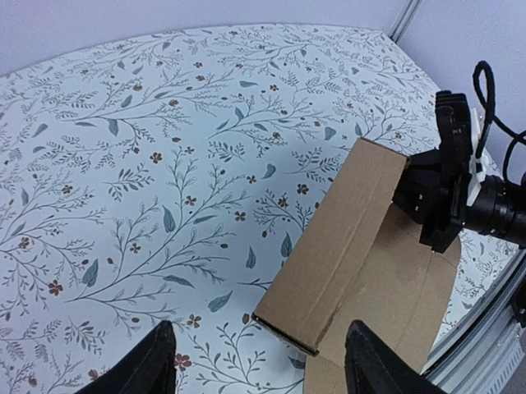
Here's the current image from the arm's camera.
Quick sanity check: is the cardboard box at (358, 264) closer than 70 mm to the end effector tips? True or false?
false
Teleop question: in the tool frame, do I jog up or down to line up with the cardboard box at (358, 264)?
down
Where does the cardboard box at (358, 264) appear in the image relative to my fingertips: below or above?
above
